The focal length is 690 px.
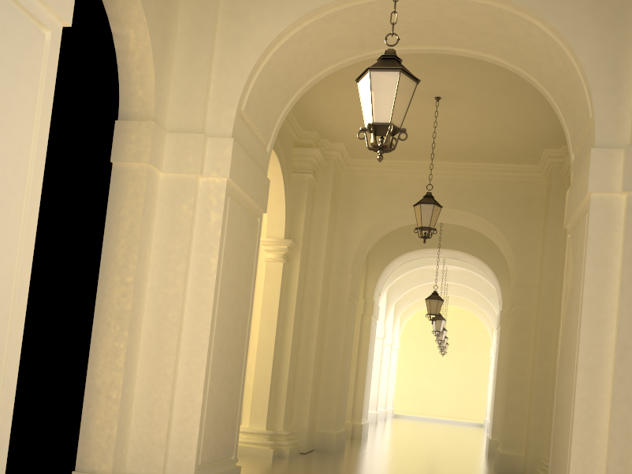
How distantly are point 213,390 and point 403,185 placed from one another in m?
9.51

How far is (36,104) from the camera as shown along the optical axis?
4.15 m

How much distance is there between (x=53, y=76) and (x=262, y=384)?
9.75 meters

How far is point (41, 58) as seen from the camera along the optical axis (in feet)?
13.8

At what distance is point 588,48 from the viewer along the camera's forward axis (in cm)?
692

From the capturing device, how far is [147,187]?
714cm

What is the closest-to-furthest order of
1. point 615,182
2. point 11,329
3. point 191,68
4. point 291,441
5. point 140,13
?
point 11,329
point 615,182
point 140,13
point 191,68
point 291,441

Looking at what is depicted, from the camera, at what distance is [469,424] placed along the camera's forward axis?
34.7m

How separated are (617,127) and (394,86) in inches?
102

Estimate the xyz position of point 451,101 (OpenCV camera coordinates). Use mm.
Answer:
(2343, -2310, 12439)

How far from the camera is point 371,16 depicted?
26.1ft

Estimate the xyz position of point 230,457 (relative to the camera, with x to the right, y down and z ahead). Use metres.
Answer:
(-1.02, 2.62, 7.95)

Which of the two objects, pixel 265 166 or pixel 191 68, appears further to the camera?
pixel 265 166

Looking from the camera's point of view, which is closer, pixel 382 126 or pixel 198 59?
pixel 382 126

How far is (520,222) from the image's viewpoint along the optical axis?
15101mm

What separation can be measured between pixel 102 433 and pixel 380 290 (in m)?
14.9

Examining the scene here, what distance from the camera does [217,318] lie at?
23.8 feet

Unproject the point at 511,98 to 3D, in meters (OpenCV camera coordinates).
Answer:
(3.28, -2.30, 12.04)

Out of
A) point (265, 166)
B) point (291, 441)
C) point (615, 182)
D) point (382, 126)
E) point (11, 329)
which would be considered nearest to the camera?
point (11, 329)

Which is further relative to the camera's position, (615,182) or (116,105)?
(116,105)

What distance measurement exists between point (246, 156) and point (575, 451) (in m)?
4.58

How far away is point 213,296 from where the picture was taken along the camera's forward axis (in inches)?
280

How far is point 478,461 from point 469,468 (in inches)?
82.9
